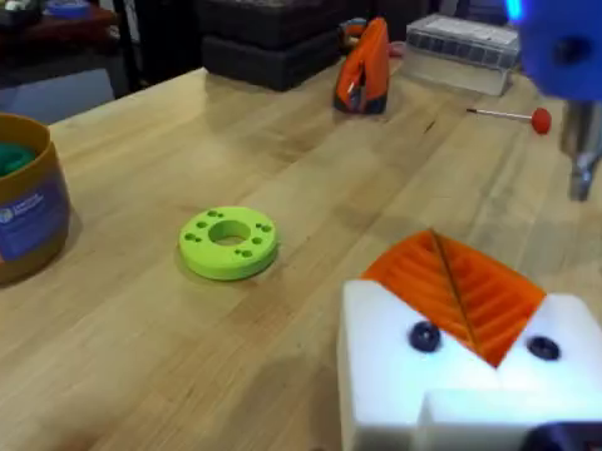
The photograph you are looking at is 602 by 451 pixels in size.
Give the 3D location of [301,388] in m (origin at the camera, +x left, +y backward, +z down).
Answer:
(-0.001, -0.318, 0.114)

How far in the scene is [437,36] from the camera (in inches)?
30.60

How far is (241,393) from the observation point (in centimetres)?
31.4

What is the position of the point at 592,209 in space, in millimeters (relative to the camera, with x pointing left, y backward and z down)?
(-333, -507, -18)

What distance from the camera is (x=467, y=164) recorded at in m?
0.583

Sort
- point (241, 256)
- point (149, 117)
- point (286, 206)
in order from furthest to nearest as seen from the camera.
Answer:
point (149, 117) > point (286, 206) > point (241, 256)

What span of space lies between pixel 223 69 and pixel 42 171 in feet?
1.558

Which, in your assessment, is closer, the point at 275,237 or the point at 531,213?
the point at 275,237

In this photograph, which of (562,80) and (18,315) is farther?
(18,315)

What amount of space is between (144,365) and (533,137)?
1.975ft

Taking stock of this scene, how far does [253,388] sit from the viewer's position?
1.040 feet

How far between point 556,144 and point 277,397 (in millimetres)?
554

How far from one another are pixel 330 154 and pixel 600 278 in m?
0.331

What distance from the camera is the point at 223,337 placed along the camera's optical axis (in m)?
0.352

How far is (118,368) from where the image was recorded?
1.076ft

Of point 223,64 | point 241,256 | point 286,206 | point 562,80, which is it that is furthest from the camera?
point 223,64

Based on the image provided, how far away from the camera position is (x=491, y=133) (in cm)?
65.8

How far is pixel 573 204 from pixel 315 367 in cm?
37.8

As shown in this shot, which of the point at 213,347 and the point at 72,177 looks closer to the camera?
the point at 213,347

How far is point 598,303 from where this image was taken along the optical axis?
0.391 metres

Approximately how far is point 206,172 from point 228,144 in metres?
0.073

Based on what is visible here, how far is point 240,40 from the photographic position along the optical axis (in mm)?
743

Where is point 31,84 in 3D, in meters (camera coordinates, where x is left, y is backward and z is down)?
(0.793, -1.393, -0.416)
